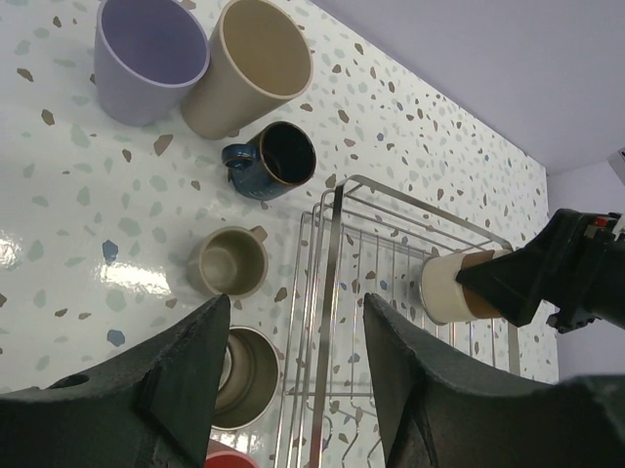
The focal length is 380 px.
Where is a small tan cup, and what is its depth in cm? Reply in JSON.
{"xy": [231, 261], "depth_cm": 38.4}
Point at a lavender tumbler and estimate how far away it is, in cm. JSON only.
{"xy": [146, 54], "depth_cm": 33.7}
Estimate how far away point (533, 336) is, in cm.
73.4
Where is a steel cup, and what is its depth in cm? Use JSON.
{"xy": [244, 375], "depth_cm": 34.7}
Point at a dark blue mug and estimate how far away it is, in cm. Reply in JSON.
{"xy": [273, 156], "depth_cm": 40.1}
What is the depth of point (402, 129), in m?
0.60
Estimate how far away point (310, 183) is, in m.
0.47
